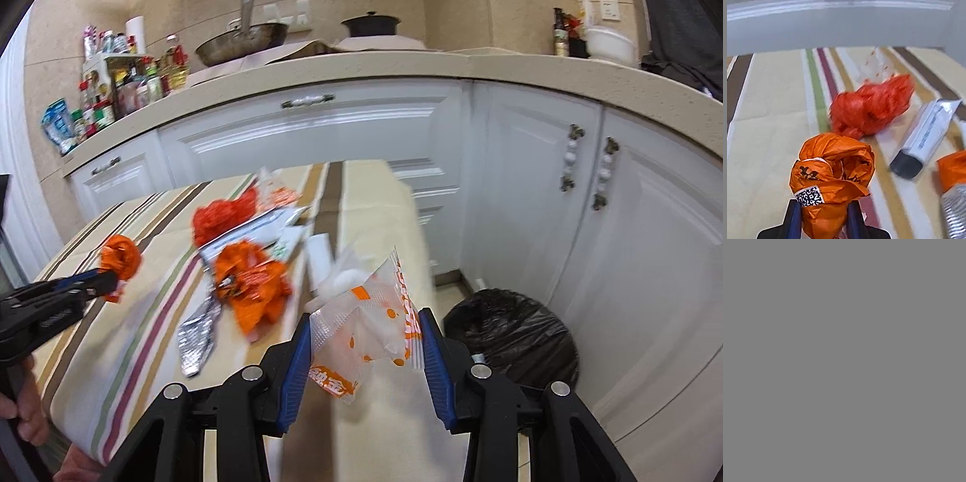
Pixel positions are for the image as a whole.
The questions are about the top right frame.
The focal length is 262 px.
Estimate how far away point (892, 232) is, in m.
0.18
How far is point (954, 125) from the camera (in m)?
0.27
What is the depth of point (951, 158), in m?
0.19
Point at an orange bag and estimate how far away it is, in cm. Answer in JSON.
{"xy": [831, 185], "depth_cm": 11.5}
